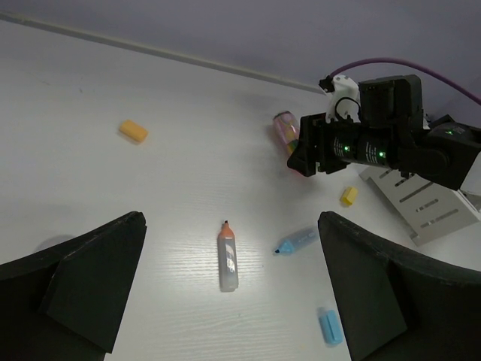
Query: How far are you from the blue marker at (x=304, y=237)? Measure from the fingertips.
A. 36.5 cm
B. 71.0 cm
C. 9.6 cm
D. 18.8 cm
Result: A
